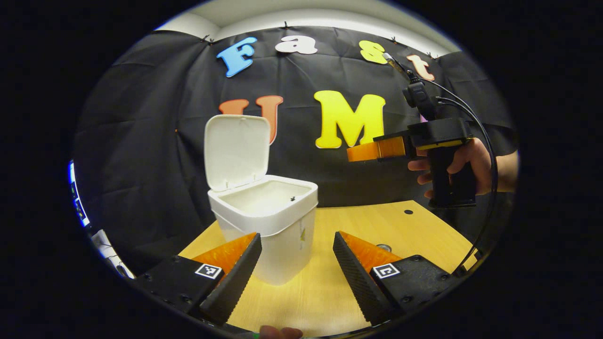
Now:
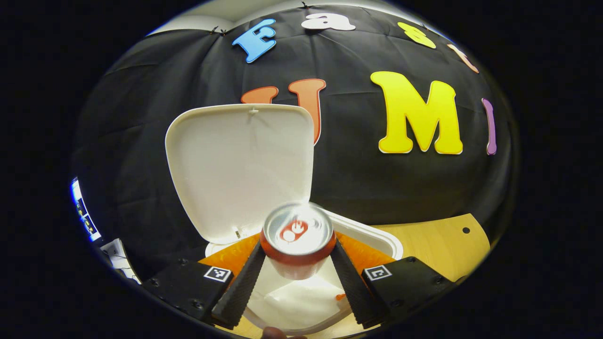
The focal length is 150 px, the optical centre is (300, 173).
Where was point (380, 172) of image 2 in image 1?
[317, 162]
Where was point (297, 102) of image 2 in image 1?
[261, 113]
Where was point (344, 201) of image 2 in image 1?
hidden
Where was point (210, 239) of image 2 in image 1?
[211, 186]
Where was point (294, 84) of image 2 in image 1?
[260, 99]
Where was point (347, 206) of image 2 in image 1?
hidden
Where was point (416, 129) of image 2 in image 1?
[344, 131]
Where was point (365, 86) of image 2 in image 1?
[310, 102]
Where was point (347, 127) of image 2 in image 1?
[294, 131]
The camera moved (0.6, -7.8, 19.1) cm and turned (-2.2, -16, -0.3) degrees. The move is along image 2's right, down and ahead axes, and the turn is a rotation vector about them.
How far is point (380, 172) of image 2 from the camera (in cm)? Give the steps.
Same point in image 1: (317, 162)
Lens distortion: too large to triangulate
Estimated depth ≈ 41.5 cm
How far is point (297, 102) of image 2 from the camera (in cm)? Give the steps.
Same point in image 1: (261, 113)
Lens distortion: too large to triangulate
Estimated depth ≈ 42.2 cm
